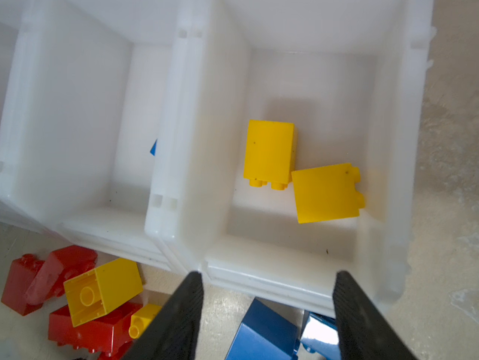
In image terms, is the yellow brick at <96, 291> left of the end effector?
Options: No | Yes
Yes
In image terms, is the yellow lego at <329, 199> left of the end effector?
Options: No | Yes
No
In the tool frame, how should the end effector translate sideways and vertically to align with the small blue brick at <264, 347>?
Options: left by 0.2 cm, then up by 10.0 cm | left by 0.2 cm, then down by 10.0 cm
left by 0.2 cm, then down by 10.0 cm
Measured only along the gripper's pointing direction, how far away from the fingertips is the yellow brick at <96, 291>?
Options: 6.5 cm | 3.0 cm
6.5 cm
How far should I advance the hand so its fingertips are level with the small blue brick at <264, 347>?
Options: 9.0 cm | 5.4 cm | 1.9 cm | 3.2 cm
3.2 cm
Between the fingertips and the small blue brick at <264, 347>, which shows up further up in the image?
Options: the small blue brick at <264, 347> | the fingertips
the fingertips
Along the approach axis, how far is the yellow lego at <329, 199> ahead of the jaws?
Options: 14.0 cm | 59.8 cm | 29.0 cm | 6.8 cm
6.8 cm
